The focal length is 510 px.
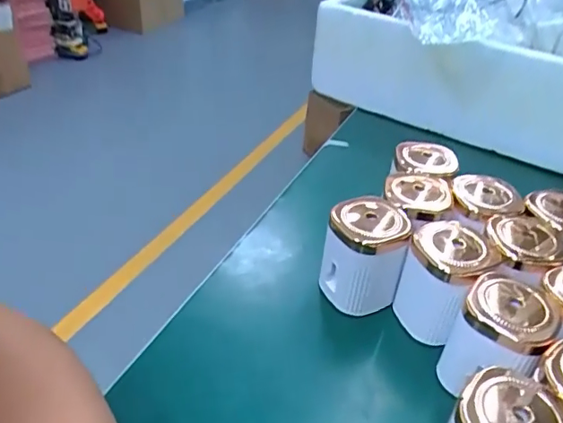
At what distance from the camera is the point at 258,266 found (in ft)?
1.466

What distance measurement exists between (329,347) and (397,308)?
0.305ft

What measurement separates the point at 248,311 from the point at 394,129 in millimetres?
390

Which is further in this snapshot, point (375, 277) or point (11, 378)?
point (375, 277)

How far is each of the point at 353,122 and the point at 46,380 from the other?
523 mm

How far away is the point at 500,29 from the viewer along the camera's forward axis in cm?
58.3

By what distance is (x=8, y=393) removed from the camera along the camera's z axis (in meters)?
0.258

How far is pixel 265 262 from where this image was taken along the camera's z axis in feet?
1.492

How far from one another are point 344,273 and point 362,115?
37.1 centimetres

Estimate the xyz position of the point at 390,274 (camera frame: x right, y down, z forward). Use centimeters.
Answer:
(8.2, 4.8, 38.6)

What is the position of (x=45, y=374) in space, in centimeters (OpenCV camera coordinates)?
(-12.5, 8.6, 27.1)

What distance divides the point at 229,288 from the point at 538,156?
41.8 cm

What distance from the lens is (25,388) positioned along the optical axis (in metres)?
0.263

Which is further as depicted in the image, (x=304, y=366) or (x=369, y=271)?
(x=304, y=366)

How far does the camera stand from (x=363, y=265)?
1.264 feet

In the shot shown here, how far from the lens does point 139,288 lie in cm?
148.3

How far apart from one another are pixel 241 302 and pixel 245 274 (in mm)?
23

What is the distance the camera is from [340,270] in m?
0.390

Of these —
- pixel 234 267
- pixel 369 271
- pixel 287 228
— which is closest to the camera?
pixel 369 271

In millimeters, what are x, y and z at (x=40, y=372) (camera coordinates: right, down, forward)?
(-127, 85, 271)

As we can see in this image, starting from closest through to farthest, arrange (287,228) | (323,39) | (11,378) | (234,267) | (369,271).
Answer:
(11,378)
(369,271)
(234,267)
(287,228)
(323,39)

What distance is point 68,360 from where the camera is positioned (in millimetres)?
284

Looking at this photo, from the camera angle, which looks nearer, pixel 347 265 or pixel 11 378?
pixel 11 378
